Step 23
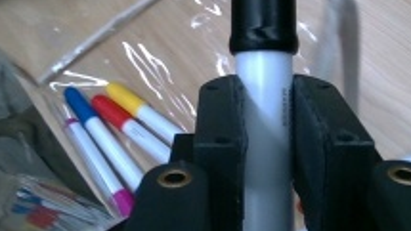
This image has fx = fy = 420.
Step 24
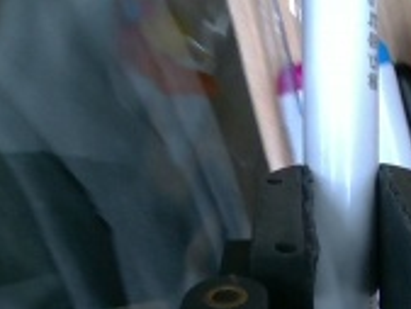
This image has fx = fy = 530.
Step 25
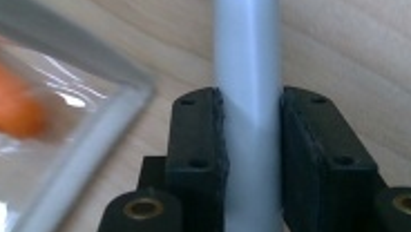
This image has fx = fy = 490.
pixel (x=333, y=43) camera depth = 13.2 cm.
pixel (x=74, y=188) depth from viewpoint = 13.3 cm.
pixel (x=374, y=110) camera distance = 12.8 cm.
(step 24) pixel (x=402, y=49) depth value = 16.8 cm.
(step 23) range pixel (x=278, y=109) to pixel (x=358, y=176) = 2.7 cm.
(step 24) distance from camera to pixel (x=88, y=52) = 23.4 cm.
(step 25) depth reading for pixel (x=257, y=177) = 9.2 cm.
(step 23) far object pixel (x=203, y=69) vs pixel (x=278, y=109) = Pixel (x=203, y=69).
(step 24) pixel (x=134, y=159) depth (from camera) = 22.8 cm.
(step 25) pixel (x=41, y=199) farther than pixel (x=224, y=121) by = 3.7 cm.
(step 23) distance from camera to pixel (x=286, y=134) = 9.7 cm.
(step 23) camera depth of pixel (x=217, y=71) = 38.6 cm.
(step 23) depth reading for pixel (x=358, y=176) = 7.4 cm.
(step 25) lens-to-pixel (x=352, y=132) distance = 8.1 cm.
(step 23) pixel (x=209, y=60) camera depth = 39.2 cm.
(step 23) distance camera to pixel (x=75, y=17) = 44.3 cm.
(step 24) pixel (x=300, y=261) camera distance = 7.6 cm.
